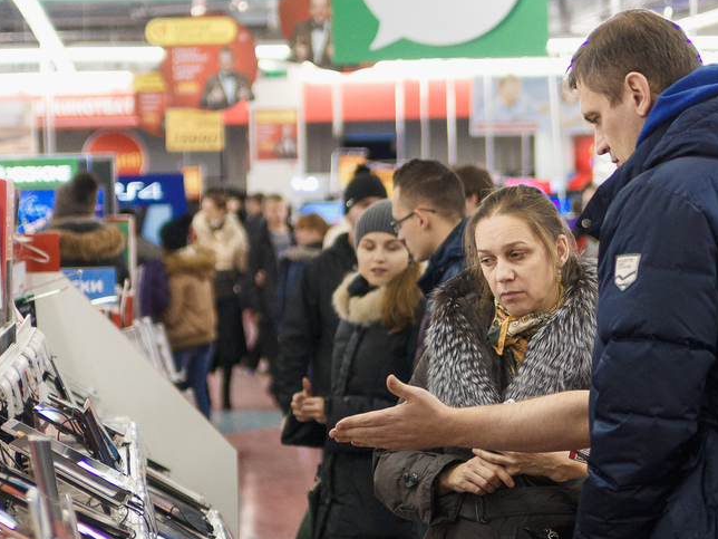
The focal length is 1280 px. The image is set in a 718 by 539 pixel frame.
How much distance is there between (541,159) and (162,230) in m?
15.8

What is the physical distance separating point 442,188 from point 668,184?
164cm

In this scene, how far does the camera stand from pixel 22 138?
49.0 ft

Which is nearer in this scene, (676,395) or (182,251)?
(676,395)

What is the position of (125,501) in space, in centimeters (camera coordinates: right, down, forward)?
(-42, 42, 231)

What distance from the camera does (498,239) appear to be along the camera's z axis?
7.98ft

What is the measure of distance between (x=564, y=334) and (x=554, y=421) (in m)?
0.26

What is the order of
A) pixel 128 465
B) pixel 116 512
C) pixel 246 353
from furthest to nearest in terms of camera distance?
pixel 246 353 > pixel 128 465 > pixel 116 512

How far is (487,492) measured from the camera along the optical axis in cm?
238

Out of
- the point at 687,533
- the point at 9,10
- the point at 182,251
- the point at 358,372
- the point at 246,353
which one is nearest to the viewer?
the point at 687,533

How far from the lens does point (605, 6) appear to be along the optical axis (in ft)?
65.9

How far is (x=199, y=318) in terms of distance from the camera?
29.5ft

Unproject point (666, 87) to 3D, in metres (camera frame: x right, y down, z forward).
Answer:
(0.47, -0.28, 1.97)

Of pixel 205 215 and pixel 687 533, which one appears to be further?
pixel 205 215

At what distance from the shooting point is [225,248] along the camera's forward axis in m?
11.8

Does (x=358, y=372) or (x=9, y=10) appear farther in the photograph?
(x=9, y=10)

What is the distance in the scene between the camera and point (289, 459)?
894 cm

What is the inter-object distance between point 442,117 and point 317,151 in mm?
3112

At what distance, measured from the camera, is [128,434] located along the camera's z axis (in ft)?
10.6

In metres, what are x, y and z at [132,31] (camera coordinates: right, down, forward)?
(-4.08, -4.27, 23.78)

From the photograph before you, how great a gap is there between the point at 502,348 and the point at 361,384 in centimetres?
109

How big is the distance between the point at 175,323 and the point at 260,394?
13.7ft

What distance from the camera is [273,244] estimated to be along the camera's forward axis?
1308cm
